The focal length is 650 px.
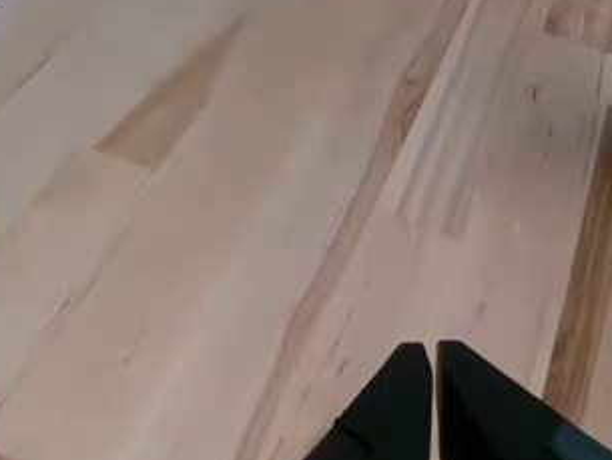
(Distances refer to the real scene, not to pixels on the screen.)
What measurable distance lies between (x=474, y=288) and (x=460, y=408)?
187mm

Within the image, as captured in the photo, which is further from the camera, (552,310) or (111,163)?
(111,163)

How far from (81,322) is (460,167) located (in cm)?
17.3

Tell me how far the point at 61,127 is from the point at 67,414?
0.136m

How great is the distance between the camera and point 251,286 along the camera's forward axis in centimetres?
25.9

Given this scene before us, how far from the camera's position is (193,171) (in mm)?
293

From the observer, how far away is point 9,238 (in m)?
0.272

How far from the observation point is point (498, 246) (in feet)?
0.887

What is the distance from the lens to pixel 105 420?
0.229 m

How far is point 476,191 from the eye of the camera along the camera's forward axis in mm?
287

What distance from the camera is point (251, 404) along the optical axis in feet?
0.761

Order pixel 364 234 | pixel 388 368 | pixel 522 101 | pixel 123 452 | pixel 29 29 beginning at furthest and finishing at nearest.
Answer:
pixel 29 29 > pixel 522 101 > pixel 364 234 > pixel 123 452 > pixel 388 368

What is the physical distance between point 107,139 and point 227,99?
0.058m

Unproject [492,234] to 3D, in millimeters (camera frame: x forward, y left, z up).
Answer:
(274, -81, -2)

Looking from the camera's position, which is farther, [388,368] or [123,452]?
[123,452]

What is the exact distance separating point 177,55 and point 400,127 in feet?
0.386

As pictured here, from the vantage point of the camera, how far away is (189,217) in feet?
0.914

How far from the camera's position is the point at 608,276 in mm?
261

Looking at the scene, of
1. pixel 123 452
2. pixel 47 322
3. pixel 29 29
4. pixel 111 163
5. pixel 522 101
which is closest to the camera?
pixel 123 452

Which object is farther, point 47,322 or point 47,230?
point 47,230

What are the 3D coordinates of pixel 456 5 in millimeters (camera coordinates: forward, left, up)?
(362, -85, 126)

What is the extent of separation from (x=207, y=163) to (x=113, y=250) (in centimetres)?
5.7

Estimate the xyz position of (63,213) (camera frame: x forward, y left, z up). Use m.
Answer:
(0.280, 0.099, 0.006)
